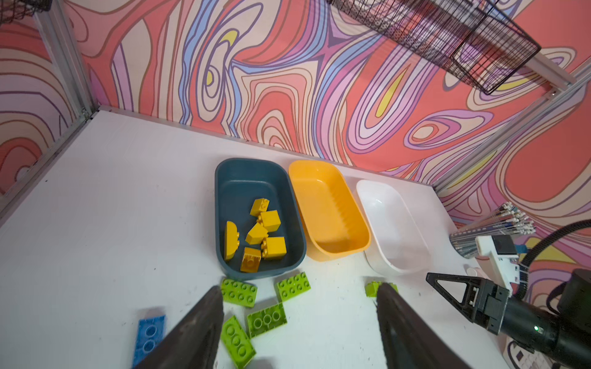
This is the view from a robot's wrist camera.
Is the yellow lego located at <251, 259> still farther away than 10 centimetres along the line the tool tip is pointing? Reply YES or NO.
YES

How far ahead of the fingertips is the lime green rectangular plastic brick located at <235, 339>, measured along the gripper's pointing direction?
about 12.2 centimetres

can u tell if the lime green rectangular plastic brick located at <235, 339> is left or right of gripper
left

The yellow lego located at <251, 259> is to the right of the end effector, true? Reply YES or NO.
NO

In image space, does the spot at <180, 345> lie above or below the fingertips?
below

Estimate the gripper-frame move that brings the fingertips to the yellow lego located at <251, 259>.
8.2 centimetres to the left, 20.7 centimetres down and 22.3 centimetres forward

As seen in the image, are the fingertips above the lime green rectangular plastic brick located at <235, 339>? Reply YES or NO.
YES

